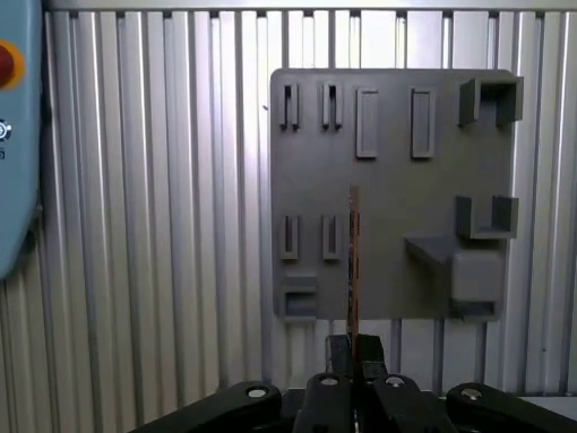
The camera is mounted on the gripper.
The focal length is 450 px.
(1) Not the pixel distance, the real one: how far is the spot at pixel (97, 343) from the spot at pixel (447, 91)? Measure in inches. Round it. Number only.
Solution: 15
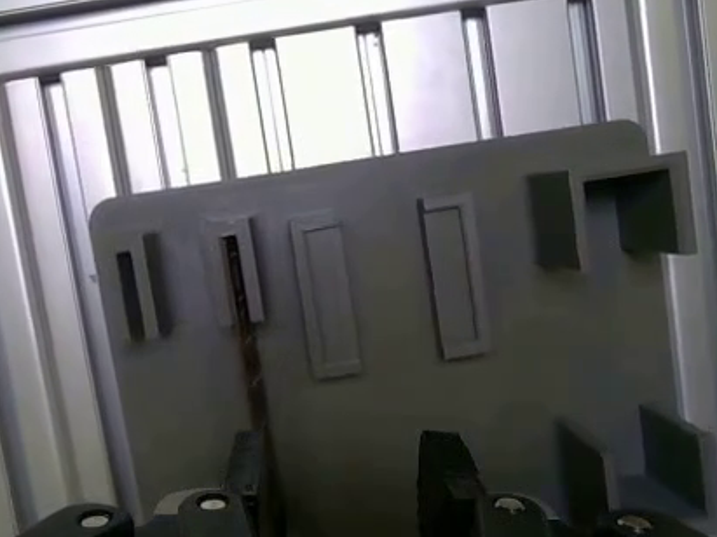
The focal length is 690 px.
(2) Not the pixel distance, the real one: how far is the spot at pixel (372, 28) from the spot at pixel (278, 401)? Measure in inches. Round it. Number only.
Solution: 6
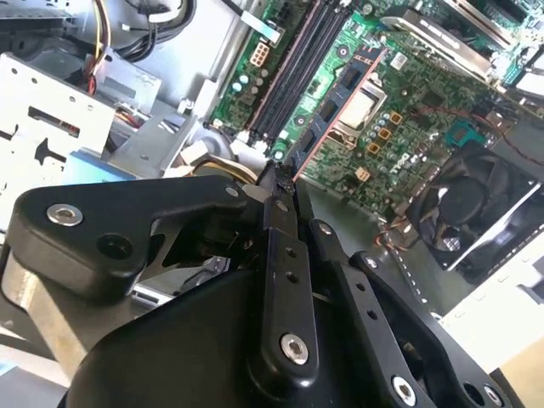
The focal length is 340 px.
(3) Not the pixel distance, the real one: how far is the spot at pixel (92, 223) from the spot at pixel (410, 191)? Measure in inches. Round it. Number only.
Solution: 15
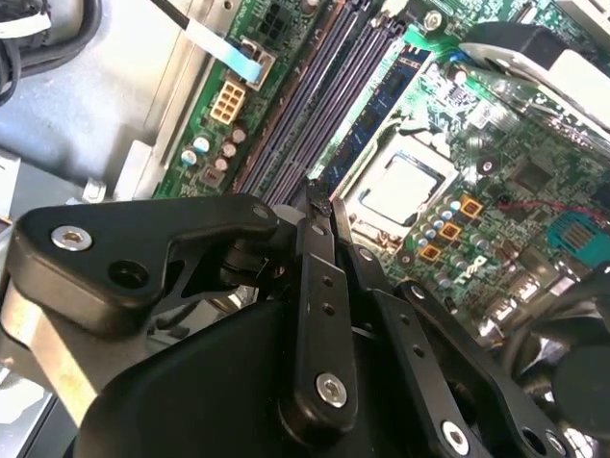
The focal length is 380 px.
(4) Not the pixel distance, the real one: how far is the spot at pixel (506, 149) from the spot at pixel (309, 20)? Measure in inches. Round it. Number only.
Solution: 5
